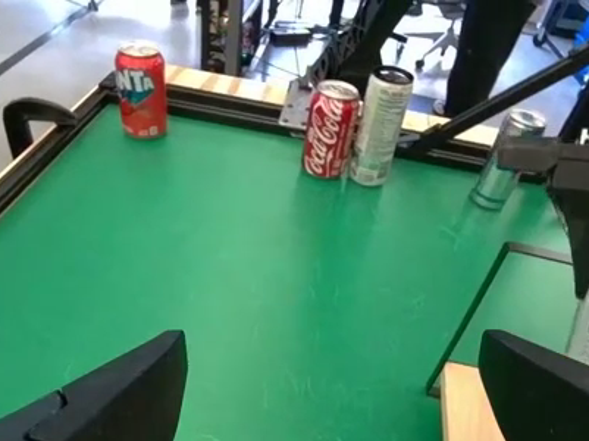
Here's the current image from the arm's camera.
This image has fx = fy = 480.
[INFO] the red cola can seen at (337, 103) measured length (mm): 127
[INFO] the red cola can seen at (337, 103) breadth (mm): 63
